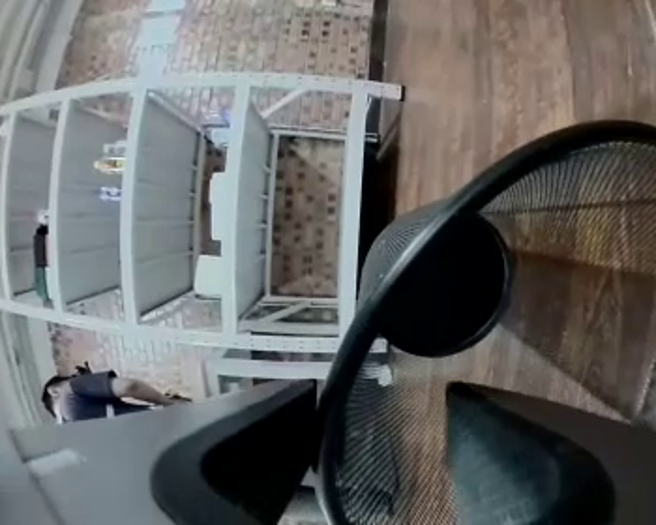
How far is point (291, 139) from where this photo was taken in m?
1.42

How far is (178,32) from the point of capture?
1346mm

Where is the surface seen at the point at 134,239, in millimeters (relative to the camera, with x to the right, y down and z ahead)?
(-710, -79, 973)

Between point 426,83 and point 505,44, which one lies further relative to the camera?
point 426,83

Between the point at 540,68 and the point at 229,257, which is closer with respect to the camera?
the point at 540,68

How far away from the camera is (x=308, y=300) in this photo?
1488 mm

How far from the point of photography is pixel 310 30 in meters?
1.31

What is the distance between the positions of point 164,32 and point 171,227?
121.9cm

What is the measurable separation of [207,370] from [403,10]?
162.2cm

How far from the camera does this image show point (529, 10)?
222mm

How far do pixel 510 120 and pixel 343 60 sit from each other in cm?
138.1

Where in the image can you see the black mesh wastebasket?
[613, 263]

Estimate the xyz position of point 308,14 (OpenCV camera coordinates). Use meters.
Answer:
(-0.172, -1.374, 1.292)

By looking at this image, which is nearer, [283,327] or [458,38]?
[458,38]

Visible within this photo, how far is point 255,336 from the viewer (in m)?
0.99

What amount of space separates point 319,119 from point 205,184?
69.8 cm

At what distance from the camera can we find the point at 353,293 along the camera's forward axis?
957mm

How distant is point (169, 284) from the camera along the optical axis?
1302mm
